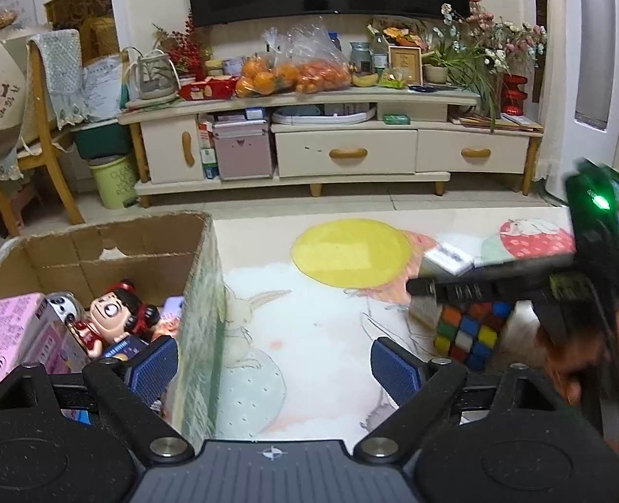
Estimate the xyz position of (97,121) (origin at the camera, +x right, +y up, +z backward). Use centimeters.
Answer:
(-93.5, 60.6, -136.8)

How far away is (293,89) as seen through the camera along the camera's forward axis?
1.261 m

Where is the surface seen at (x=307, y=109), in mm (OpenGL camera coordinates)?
(2, 531, -1294)

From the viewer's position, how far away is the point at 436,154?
1280 mm

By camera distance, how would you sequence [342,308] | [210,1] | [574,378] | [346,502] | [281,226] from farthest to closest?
[210,1]
[281,226]
[342,308]
[574,378]
[346,502]

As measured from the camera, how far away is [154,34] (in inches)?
51.56

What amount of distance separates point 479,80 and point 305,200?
0.910m

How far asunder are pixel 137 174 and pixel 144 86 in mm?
406

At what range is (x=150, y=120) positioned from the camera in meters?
1.285

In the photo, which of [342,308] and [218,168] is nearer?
[342,308]

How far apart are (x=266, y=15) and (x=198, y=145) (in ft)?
1.994

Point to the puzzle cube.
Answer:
(471,331)

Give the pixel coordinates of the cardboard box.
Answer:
(199, 287)

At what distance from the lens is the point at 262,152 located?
129.1 cm

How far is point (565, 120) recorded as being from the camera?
121.6 cm

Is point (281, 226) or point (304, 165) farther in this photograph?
point (304, 165)

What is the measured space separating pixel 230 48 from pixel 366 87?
59.4 cm

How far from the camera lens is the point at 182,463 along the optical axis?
0.180ft

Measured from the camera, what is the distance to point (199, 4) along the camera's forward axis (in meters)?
1.207
